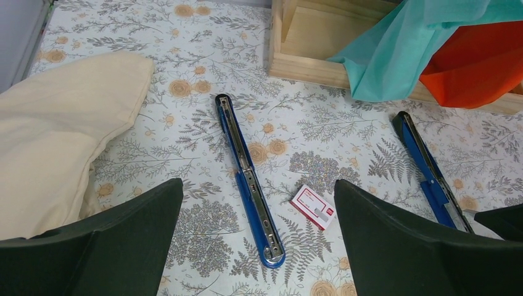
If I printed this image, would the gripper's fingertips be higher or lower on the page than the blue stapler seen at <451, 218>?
In the image, the gripper's fingertips appear higher than the blue stapler seen at <451, 218>.
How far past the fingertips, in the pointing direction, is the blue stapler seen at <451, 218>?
Roughly 117 mm ahead of the tips.
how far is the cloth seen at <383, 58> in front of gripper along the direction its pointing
It's 327 mm.
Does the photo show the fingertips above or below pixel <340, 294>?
The fingertips appear above pixel <340, 294> in the photo.
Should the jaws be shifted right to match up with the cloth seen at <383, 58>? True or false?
true
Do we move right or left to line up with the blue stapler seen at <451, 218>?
Going by the photo, right.
